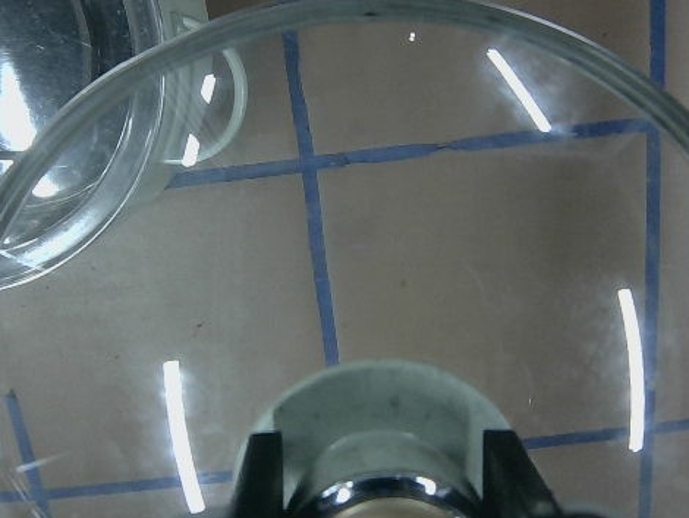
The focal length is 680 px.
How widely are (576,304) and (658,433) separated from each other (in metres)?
0.130

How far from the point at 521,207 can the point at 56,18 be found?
1.052ft

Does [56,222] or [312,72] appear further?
[312,72]

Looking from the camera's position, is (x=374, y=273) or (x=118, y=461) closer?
(x=374, y=273)

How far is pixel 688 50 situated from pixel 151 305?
40.3 cm

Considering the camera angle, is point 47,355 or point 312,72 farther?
point 47,355

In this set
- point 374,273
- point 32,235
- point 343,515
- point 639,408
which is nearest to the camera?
point 343,515

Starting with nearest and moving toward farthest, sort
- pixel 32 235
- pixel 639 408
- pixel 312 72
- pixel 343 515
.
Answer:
1. pixel 343 515
2. pixel 32 235
3. pixel 312 72
4. pixel 639 408

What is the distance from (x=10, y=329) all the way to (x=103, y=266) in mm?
86

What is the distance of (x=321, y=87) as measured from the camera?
44.3 centimetres

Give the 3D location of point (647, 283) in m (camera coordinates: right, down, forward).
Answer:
(0.217, 0.018, 0.494)

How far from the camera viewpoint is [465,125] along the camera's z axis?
1.488 ft

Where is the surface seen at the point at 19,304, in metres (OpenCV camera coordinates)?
(-0.233, 0.033, 0.488)

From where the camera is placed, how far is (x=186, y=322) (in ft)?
1.626

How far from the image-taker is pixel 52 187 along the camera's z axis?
329 mm

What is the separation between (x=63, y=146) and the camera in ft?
0.597

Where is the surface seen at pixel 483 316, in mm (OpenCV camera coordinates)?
(100, 41, 499)

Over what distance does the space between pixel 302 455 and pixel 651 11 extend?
0.402 meters

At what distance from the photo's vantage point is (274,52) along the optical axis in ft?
1.427

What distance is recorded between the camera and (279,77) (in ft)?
1.444

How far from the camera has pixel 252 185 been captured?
46.3 cm

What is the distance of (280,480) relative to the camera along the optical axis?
0.144 meters

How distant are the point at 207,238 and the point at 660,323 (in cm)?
33.3
